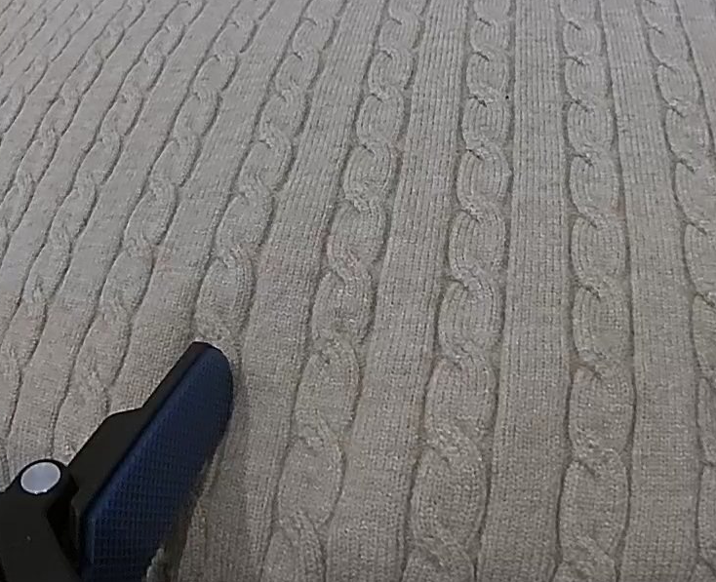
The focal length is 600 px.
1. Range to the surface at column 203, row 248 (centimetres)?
About 13cm
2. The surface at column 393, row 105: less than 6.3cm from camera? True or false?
False
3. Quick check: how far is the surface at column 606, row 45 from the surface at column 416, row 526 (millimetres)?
About 138mm
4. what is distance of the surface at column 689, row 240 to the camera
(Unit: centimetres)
About 11cm
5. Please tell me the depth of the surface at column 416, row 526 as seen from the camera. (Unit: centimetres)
About 10cm
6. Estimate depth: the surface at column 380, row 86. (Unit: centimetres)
About 15cm
